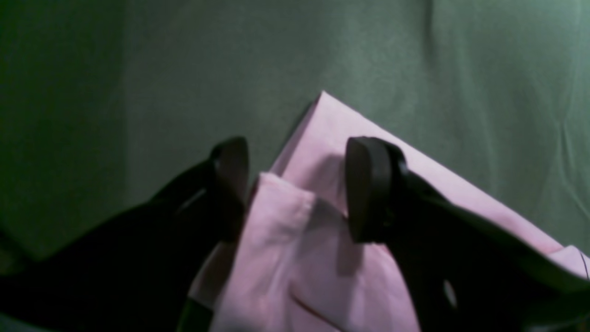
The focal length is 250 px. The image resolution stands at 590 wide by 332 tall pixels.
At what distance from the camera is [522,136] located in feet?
0.580

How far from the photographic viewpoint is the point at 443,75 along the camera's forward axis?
0.166 metres

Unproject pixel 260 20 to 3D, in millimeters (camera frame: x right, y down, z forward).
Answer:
(-23, -86, 145)

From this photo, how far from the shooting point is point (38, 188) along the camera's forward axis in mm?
121

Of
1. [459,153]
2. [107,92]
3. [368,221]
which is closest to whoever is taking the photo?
[368,221]

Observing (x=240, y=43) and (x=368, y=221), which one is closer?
(x=368, y=221)

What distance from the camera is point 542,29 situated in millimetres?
181

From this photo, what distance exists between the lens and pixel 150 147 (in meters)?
0.131

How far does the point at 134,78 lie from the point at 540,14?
279 millimetres

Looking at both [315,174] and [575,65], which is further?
[575,65]

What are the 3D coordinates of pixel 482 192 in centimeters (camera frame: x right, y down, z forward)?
(11.8, 1.6, 16.1)

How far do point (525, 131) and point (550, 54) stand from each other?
0.063 metres

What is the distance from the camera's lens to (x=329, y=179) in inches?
5.40

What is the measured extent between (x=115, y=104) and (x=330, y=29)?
0.418 ft

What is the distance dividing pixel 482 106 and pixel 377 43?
0.086 metres

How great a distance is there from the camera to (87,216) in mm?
124

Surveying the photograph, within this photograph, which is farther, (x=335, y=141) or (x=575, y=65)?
(x=575, y=65)

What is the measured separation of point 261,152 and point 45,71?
0.381ft

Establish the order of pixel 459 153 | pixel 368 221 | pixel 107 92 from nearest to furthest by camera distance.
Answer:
pixel 368 221 → pixel 107 92 → pixel 459 153

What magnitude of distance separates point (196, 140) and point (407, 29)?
0.149 metres

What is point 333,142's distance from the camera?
140mm

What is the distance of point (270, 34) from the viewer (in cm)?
14.6

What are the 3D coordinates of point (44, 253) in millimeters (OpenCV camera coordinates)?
(-124, 41, 119)
